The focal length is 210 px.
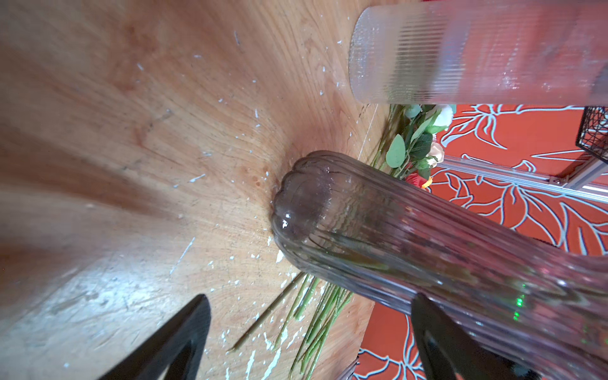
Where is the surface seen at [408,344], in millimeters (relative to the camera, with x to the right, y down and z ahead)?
(316, 482, 680)

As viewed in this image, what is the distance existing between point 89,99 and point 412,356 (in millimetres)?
891

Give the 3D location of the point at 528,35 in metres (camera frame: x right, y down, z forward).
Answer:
(0.154, -0.096, 0.149)

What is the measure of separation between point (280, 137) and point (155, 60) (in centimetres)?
8.6

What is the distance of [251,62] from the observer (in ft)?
0.423

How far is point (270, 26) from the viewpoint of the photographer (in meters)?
0.133

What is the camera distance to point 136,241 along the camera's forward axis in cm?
10.4

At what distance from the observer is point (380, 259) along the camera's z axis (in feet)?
0.438

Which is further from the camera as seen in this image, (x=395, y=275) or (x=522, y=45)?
(x=522, y=45)

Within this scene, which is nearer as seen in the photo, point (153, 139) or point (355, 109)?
point (153, 139)

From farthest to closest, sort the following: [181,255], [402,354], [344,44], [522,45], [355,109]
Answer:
[402,354] → [355,109] → [344,44] → [522,45] → [181,255]

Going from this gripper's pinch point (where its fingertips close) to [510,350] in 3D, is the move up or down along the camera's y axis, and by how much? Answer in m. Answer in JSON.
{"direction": "down", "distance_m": 0.028}

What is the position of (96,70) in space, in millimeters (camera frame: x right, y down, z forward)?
(-79, -39, 79)

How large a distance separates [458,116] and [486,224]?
2.096ft

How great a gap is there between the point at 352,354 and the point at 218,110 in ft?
2.346

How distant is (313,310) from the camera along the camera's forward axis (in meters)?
0.298

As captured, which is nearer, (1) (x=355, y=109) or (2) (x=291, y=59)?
(2) (x=291, y=59)

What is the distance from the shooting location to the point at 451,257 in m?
0.121

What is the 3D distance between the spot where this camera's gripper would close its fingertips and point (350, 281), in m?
0.062

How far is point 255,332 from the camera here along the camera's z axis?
201mm

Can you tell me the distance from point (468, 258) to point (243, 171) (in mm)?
142

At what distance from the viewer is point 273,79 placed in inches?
5.71

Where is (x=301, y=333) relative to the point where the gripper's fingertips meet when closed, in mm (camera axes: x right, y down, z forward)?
(-10, 139, 192)

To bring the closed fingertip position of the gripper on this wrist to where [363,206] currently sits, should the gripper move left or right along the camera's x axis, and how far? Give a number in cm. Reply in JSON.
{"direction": "right", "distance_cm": 3.8}

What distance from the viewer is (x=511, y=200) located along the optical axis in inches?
27.75

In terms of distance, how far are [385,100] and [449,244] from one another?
0.516 feet

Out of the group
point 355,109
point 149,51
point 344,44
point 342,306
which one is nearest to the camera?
point 149,51
